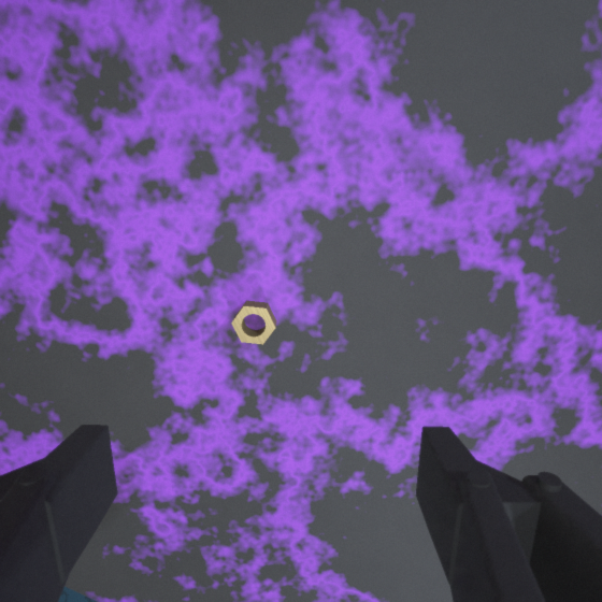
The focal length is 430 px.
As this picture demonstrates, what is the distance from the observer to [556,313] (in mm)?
294

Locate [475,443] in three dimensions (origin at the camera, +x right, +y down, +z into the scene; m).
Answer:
(0.133, 0.109, 0.324)

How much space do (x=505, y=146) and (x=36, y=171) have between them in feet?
0.969

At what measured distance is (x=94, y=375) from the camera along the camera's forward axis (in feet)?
1.017

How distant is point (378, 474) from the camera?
33.3 centimetres

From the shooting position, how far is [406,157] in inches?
10.47

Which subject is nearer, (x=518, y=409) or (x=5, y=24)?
(x=5, y=24)

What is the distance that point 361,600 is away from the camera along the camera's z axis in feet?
1.214

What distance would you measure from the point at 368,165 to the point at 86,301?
8.29 inches

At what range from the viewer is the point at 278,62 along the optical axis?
0.251 metres

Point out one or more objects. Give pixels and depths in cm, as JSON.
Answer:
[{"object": "nut", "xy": [249, 332], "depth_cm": 29.1}]

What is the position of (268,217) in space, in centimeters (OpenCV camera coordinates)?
(-2.1, -5.4, 27.7)

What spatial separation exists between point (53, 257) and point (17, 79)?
10.8 cm

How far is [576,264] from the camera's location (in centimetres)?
28.5

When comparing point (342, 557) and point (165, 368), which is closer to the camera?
point (165, 368)

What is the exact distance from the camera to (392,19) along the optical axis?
24.5cm

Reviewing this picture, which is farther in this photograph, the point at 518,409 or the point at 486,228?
the point at 518,409

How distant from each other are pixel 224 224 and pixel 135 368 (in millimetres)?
124
